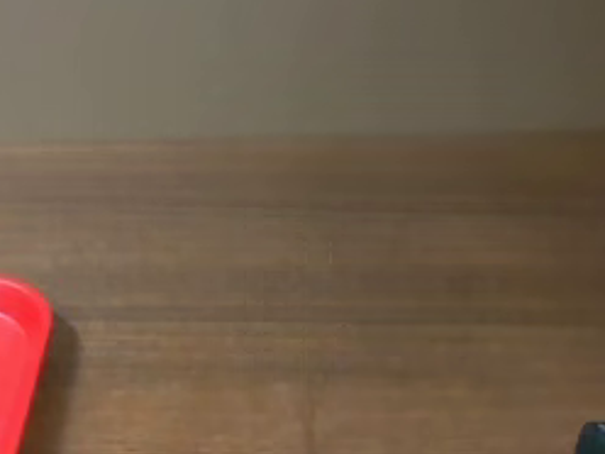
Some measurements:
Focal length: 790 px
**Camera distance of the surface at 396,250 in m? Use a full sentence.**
The z-distance from the camera to the surface at 396,250 is 0.491 m.

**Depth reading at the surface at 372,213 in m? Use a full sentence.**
The surface at 372,213 lies at roughly 0.529 m from the camera.

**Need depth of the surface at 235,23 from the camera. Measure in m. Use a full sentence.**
The surface at 235,23 sits 0.576 m from the camera.

